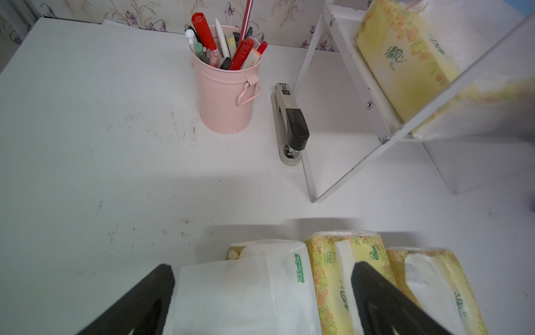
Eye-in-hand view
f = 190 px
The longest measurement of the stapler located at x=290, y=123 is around 5.7 in.
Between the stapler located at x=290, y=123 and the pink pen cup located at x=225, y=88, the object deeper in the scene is the stapler.
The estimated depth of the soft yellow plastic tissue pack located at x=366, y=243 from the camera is 9.1 in.
